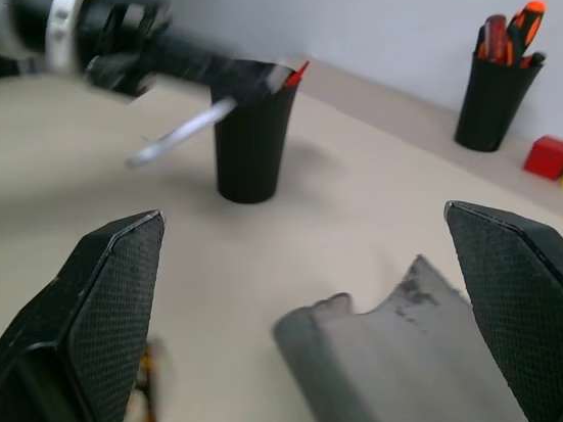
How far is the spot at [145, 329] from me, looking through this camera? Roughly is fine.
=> 9 centimeters.
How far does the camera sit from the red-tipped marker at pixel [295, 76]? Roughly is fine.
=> 33 centimeters.
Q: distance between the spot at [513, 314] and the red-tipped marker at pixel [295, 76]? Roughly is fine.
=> 28 centimeters.
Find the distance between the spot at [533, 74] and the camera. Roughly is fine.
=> 48 centimeters.
